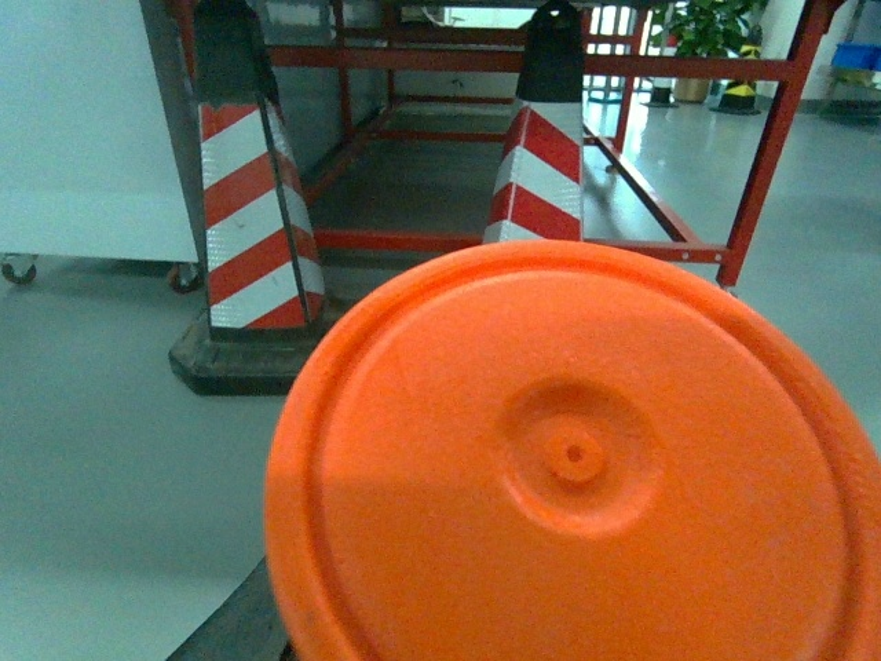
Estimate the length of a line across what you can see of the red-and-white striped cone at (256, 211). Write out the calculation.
True span ≈ 59.4 cm
Endpoints: (242, 393), (268, 58)
Span in the image = sqrt((268 - 242)^2 + (393 - 58)^2) = 336 px
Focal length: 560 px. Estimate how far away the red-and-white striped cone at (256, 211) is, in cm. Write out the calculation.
Depth = focal length * true span / span in the image = 560 * 59.4 / 336 = 99.0 cm
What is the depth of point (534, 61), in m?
0.924
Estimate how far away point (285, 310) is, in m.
1.057
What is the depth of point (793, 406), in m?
0.076
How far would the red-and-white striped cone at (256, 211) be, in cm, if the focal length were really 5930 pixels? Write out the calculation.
Depth = focal length * true span / span in the image = 5930 * 59.4 / 336 = 1048.3 cm
